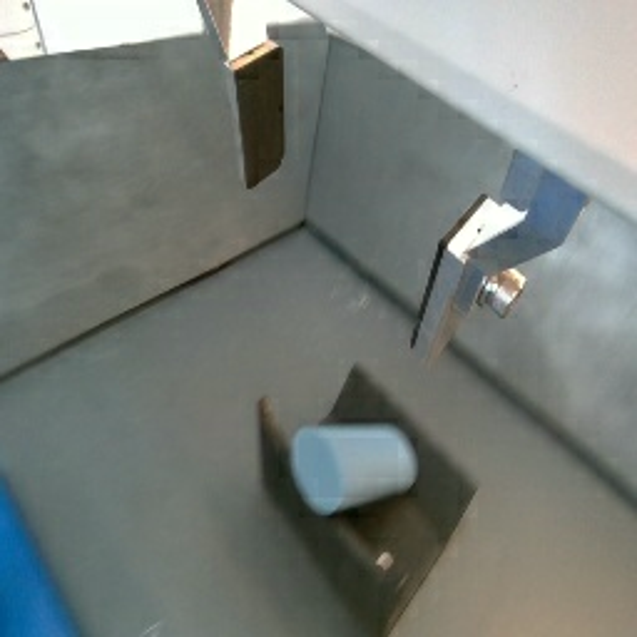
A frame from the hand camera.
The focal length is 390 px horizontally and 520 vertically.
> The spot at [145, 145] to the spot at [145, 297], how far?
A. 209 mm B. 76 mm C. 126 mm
C. 126 mm
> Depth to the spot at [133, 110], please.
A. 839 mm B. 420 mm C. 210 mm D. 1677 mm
B. 420 mm
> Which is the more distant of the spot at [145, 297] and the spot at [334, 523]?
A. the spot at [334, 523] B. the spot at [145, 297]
B. the spot at [145, 297]
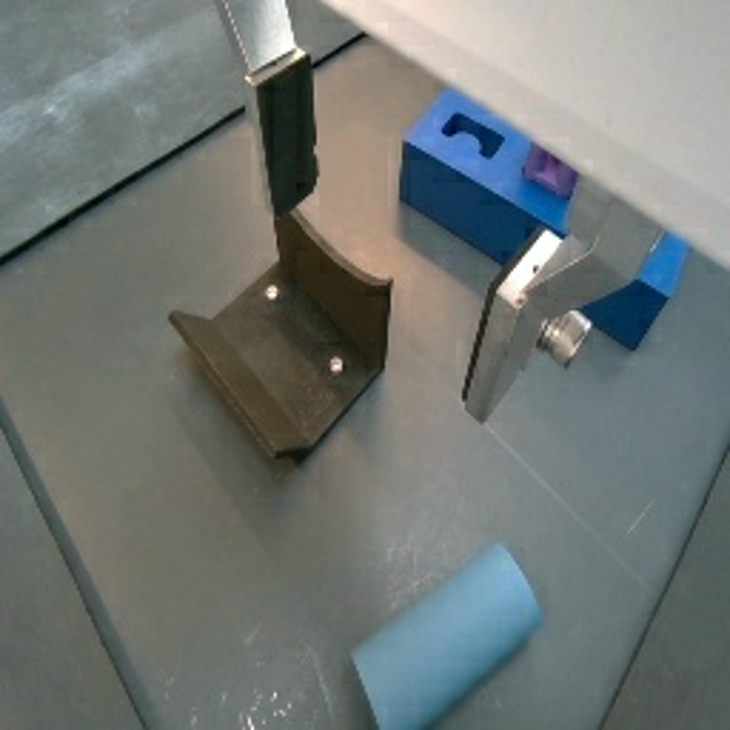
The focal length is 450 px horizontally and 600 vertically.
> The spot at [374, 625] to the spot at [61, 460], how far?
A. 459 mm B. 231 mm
B. 231 mm
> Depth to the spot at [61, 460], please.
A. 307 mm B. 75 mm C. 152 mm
A. 307 mm
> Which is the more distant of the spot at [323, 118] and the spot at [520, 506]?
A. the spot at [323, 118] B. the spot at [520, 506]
A. the spot at [323, 118]
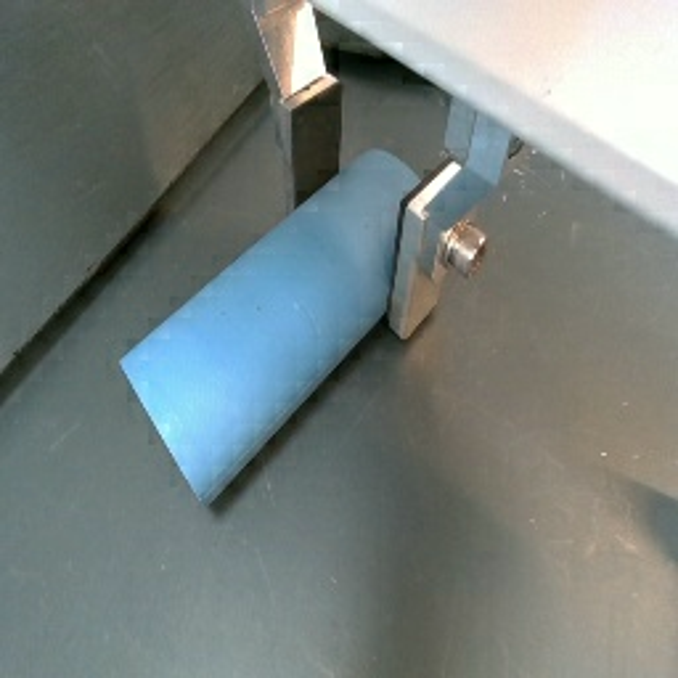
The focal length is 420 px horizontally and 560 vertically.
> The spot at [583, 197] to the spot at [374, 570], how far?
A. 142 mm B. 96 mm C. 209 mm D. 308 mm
A. 142 mm
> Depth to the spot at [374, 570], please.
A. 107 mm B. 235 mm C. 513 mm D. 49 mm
A. 107 mm
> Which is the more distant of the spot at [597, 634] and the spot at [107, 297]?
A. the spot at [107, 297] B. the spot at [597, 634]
A. the spot at [107, 297]
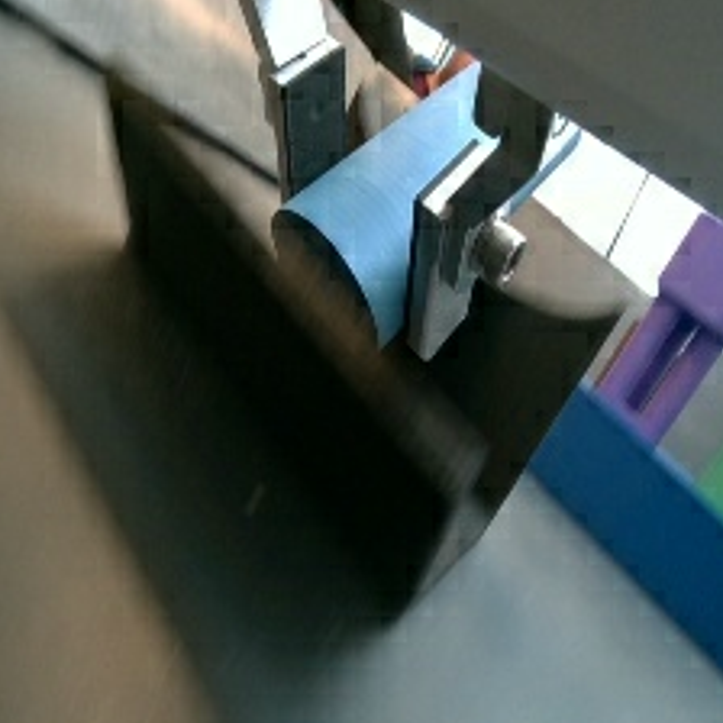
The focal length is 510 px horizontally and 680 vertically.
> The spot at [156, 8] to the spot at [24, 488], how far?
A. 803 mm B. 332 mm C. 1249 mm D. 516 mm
B. 332 mm
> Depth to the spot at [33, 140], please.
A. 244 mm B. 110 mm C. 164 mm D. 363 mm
C. 164 mm
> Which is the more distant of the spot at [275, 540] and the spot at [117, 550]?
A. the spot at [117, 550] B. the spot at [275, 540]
B. the spot at [275, 540]
